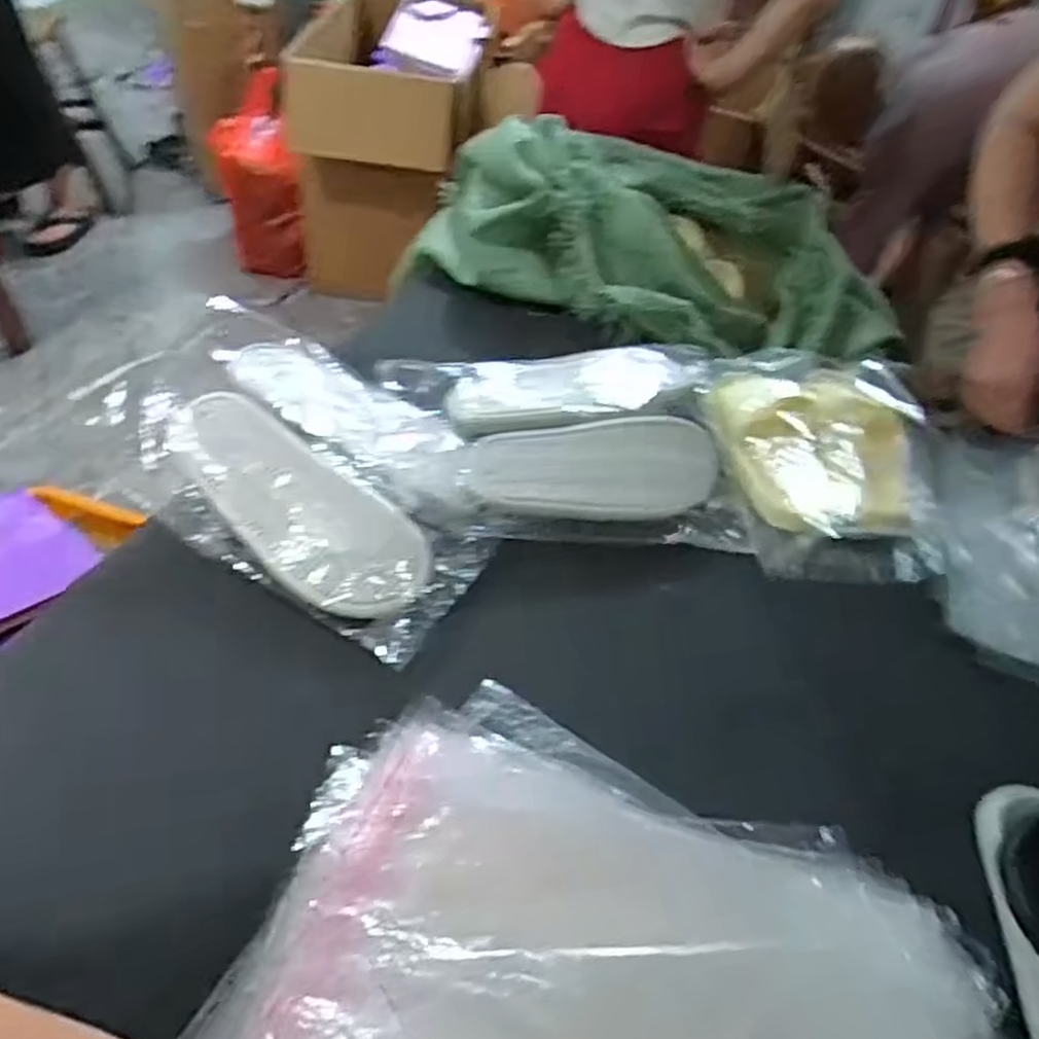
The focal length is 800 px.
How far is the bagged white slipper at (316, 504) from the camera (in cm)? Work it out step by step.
Edge pixels: (171, 418), (413, 601)
Physical size parallel to the image plane ≈ 28.4 cm
Apparent size = √((413 − 171)² + (601 − 418)²) = 303 px
Distance = focal length × physical size ÷ apparent size = 800 × 28.4 ÷ 303 = 75.0 cm
